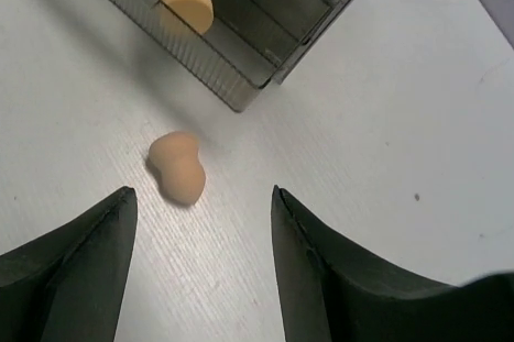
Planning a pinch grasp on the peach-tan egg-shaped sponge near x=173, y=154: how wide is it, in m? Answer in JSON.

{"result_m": 0.032}

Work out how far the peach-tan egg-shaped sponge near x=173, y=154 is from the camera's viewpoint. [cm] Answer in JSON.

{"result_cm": 32.1}

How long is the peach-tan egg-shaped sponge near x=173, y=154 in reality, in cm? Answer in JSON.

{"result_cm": 5.6}

